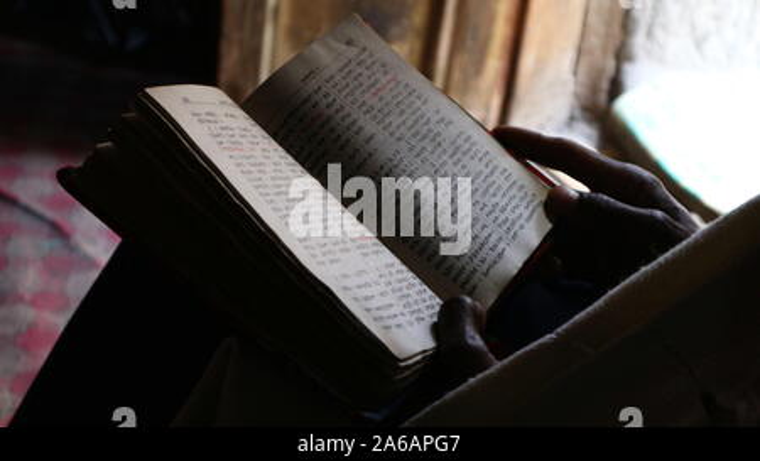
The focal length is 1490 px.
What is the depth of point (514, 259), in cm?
87.9
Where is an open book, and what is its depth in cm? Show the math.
Pixel: (309, 210)
Endpoints: (66, 169), (532, 250)
Span in pixels = sqrt((532 - 66)**2 + (250 - 169)**2) = 473 px
Physical span ~ 26.2 cm
Depth = focal length * physical span / span in pixels = 1490 * 26.2 / 473 = 82.5 cm
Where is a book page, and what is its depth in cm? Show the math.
Pixel: (409, 146)
Endpoints: (294, 58), (524, 260)
Span in pixels = sqrt((524 - 294)**2 + (260 - 58)**2) = 306 px
Physical span ~ 18.5 cm
Depth = focal length * physical span / span in pixels = 1490 * 18.5 / 306 = 90.1 cm
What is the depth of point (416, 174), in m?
0.895
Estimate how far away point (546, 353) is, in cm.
70.1
